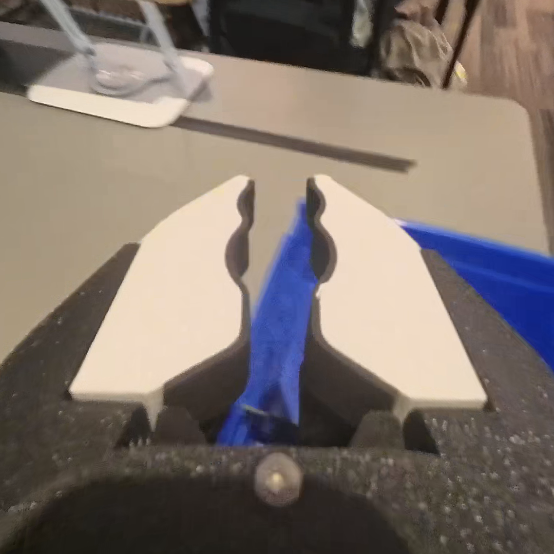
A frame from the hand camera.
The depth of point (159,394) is 67 mm.
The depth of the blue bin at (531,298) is 290 mm.
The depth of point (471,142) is 462 mm.
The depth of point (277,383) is 308 mm.
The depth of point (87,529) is 51 mm.
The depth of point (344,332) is 76 mm.
